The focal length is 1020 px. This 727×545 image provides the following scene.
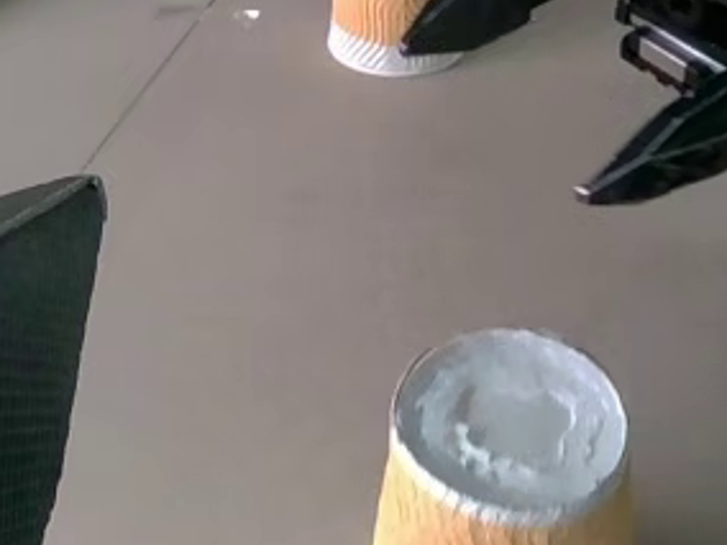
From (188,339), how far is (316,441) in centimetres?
6.7

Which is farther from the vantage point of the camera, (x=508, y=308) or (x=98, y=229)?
(x=508, y=308)

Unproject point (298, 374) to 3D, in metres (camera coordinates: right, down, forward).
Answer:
(-0.022, 0.034, 0.353)

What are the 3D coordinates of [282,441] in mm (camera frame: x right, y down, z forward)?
(-26, 53, 332)

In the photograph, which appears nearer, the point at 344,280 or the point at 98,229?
the point at 98,229

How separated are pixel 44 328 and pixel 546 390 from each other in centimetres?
17.9

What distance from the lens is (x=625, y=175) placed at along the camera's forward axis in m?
0.279

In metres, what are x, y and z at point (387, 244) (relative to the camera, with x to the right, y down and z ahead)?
(0.010, -0.012, 0.400)

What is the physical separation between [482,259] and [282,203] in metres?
0.090

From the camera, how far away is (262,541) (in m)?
0.306

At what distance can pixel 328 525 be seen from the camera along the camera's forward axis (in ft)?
1.011

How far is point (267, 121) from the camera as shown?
47.0 centimetres

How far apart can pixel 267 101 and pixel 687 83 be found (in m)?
0.236

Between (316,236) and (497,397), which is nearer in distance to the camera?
(497,397)

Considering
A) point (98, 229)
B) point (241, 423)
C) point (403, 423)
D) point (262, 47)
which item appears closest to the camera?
point (98, 229)

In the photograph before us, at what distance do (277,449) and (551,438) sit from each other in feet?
0.391

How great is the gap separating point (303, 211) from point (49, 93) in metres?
0.165

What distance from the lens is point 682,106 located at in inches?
10.96

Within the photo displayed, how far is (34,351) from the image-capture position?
8.2 cm

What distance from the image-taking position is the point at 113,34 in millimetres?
537

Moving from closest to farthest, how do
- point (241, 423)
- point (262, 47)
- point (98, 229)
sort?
point (98, 229), point (241, 423), point (262, 47)

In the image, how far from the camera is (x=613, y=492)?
0.225m

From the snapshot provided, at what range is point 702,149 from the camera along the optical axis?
0.279 metres
